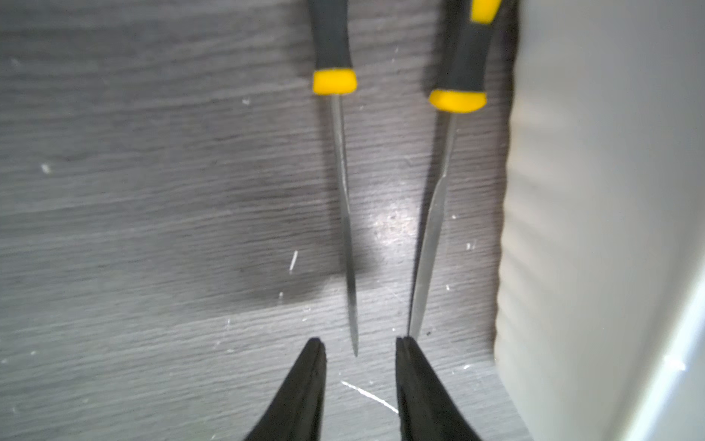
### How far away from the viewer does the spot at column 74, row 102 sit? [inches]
2.8 inches.

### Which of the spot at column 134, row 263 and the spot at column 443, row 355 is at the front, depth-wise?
The spot at column 134, row 263.

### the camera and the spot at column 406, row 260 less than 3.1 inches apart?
Nope.

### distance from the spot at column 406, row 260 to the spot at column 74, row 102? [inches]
4.7 inches.

